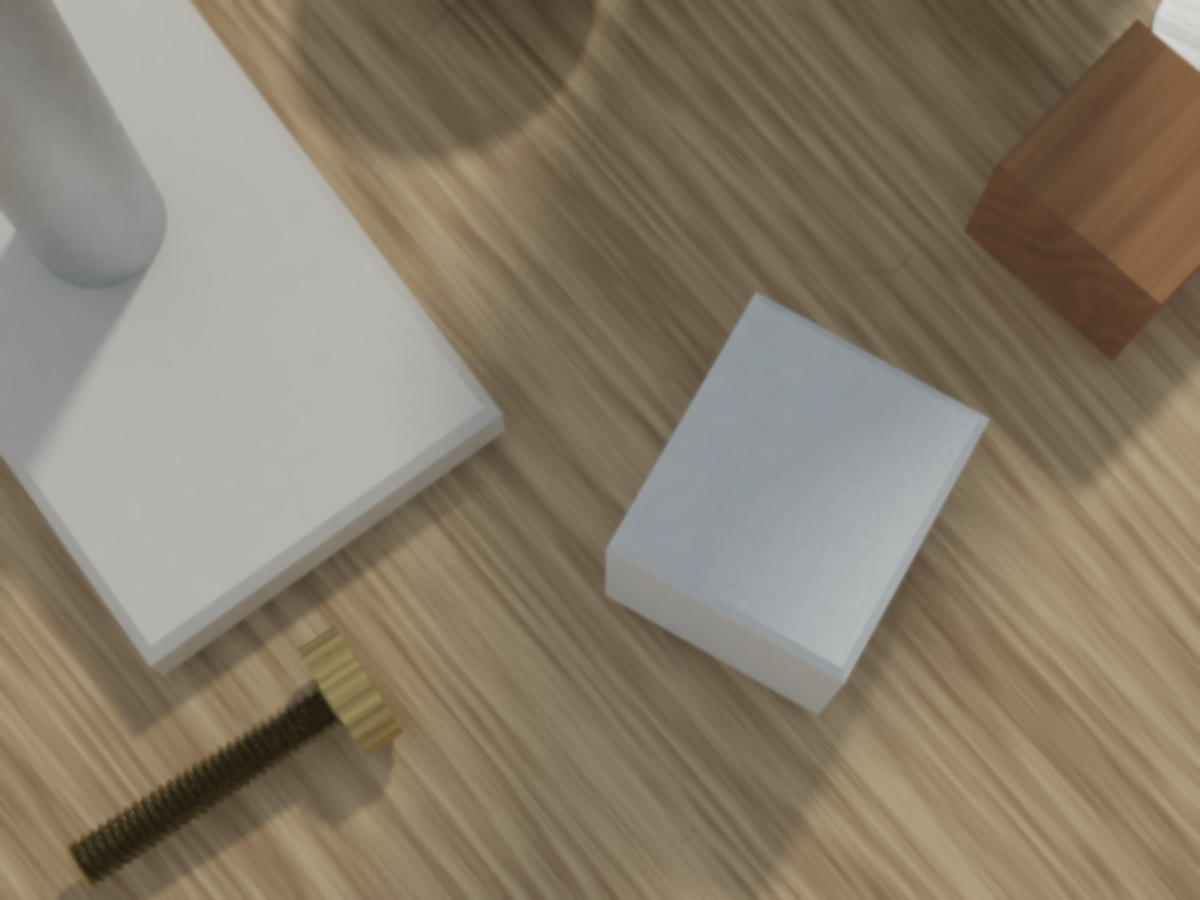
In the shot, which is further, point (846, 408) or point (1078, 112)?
point (1078, 112)

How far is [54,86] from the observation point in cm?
28.1

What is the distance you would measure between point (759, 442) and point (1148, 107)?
0.081 meters

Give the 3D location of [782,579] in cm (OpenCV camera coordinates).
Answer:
(2.5, 1.8, 30.8)

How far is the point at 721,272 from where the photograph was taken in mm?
362

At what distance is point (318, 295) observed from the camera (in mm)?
345

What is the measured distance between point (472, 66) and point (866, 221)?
7.0cm

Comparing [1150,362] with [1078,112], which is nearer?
[1078,112]

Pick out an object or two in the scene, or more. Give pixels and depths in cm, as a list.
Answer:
- bolt [244,759]: 33.2 cm

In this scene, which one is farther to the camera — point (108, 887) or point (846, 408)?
point (108, 887)

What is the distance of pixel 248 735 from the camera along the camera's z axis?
332 mm

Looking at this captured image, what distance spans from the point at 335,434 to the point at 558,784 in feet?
0.209

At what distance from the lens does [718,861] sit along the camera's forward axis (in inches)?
13.39

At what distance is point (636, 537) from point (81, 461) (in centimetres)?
8.9

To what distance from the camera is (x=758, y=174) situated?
0.365 meters

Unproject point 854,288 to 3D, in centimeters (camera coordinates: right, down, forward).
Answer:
(4.1, -2.6, 36.1)

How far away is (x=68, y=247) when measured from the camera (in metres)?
0.325

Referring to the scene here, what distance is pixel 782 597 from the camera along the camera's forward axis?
0.307 m
